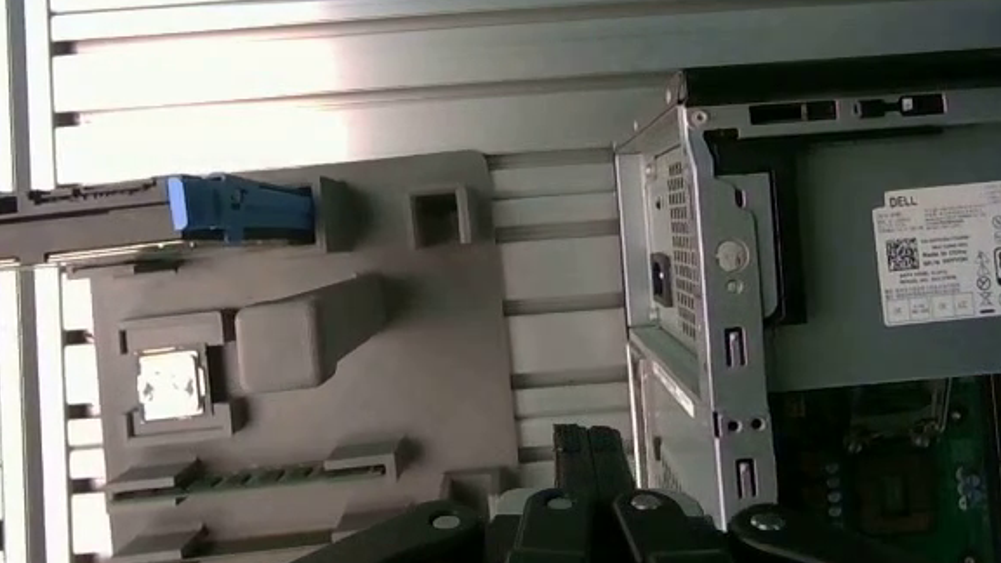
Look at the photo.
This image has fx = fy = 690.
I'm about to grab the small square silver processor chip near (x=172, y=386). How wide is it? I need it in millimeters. It's about 34 millimeters across.
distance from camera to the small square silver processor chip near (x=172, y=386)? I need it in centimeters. It's roughly 35.0 centimeters from the lens.
